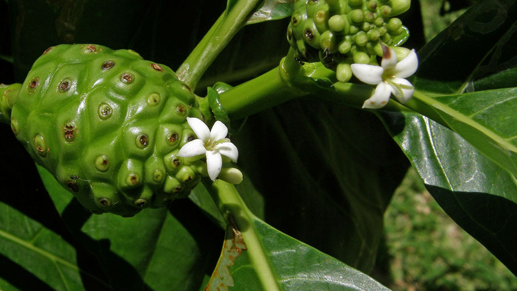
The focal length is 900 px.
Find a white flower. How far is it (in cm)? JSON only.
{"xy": [387, 78], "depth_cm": 24.9}
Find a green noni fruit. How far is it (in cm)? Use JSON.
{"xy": [108, 126], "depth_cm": 26.2}
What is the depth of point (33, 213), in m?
0.37
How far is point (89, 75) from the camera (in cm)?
26.8
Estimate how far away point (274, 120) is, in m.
0.39
